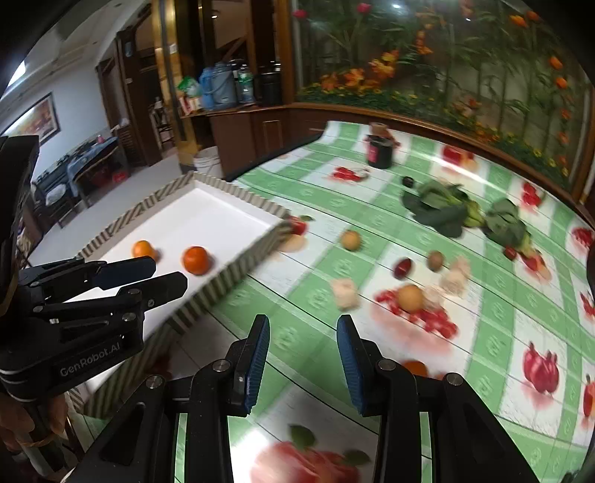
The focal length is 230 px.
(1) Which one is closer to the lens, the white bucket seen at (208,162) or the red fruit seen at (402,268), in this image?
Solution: the red fruit
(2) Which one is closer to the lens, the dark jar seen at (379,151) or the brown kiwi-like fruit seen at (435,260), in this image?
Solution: the brown kiwi-like fruit
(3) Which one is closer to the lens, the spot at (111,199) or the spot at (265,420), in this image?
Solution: the spot at (265,420)
